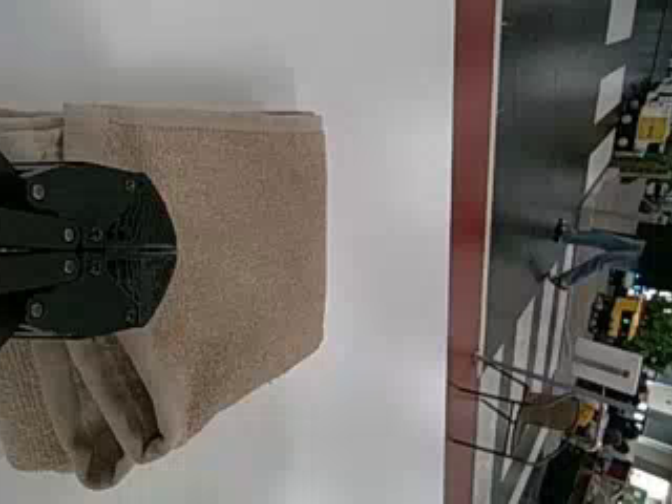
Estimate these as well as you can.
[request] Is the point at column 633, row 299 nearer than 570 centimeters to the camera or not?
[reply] No.
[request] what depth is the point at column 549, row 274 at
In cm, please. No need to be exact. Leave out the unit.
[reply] 530
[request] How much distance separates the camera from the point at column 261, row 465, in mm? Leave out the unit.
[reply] 394
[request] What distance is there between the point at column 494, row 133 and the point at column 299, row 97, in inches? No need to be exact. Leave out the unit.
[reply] 116
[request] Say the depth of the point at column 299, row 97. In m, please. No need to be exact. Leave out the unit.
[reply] 0.35
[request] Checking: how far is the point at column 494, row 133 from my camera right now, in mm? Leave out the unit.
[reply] 3017
